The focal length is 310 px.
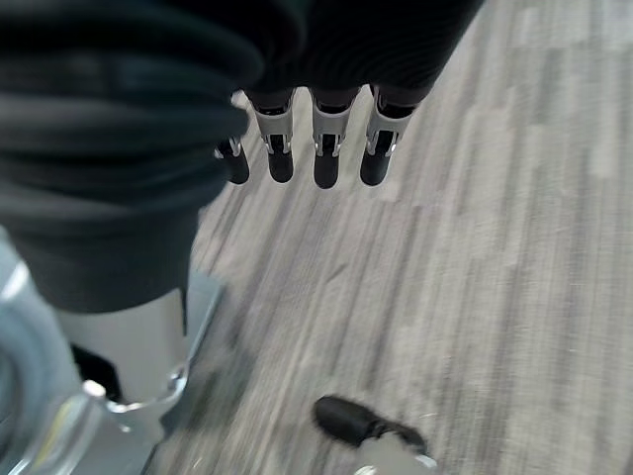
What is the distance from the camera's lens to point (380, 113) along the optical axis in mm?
130

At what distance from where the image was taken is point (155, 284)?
0.054 metres

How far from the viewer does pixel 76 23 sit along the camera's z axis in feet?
0.115

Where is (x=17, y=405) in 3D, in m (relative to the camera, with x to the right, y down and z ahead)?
(-0.322, 0.175, 0.351)

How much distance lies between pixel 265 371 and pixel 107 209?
0.603 meters

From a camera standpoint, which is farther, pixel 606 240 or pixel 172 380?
pixel 606 240

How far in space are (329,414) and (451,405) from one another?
205 mm

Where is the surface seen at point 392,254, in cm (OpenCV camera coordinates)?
(17.9, 0.6, 60.9)

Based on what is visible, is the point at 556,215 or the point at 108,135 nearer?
the point at 108,135

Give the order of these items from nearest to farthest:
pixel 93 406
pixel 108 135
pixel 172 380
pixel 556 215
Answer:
pixel 108 135 < pixel 172 380 < pixel 93 406 < pixel 556 215

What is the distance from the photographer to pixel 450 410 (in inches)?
19.97

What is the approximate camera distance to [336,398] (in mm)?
490

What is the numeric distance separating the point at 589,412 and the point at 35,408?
2.442 ft

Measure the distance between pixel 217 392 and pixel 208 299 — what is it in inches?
7.55

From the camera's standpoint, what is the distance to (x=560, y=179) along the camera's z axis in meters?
0.569

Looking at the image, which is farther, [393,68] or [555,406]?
[555,406]

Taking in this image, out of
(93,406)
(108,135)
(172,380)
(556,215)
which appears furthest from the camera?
(556,215)

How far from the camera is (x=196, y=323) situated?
0.559 meters

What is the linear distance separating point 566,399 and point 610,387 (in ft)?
0.211

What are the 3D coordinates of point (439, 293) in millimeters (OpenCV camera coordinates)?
(252, 75, 565)

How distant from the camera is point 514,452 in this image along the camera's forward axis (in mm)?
468

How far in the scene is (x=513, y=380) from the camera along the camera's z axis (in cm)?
49.5

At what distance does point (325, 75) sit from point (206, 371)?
65.5cm
